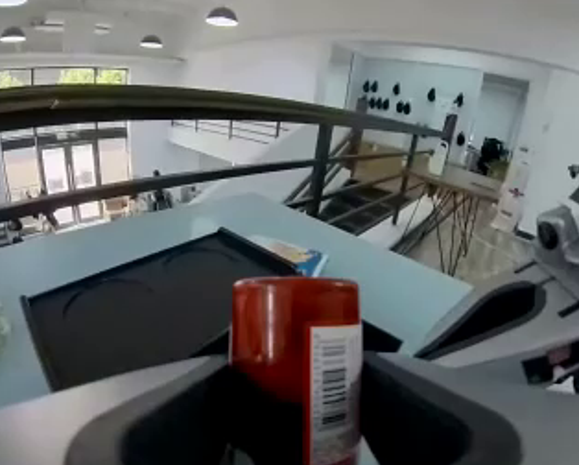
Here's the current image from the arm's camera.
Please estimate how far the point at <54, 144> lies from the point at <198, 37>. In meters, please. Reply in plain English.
Roughly 3.59 meters in a straight line.
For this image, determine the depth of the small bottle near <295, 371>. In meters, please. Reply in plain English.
Estimated at 0.08 meters.
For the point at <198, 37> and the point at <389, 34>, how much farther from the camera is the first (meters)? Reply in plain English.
1.44 meters behind.
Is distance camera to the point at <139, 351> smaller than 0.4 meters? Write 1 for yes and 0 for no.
1
